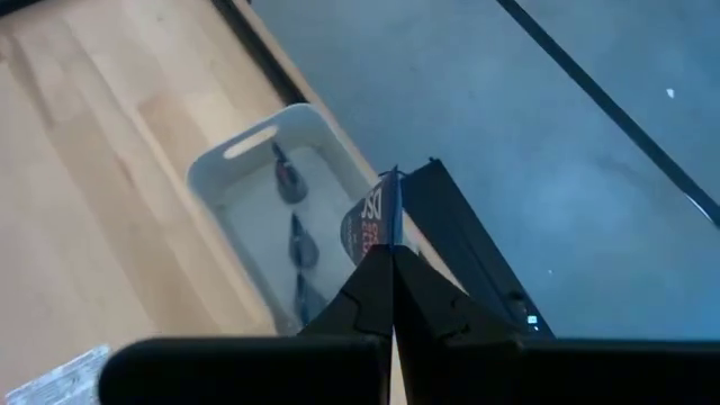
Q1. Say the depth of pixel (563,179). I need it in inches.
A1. 53.3 inches, roughly.

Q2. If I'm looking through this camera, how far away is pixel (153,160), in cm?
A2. Roughly 40.6 centimeters.

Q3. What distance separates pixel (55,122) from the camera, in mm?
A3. Close to 409 millimeters.

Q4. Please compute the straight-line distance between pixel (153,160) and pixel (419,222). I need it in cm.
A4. I get 51.6 centimeters.

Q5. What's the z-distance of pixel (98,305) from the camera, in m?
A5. Approximately 0.361 meters.

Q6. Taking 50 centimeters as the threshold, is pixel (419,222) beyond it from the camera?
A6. yes

